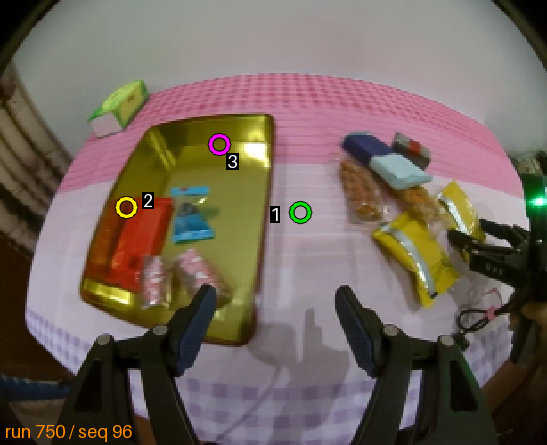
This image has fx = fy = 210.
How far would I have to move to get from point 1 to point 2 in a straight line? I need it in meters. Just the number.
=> 0.205
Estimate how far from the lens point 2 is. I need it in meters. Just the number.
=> 0.204
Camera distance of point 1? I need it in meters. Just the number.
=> 0.216
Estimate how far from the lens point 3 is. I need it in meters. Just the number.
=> 0.261
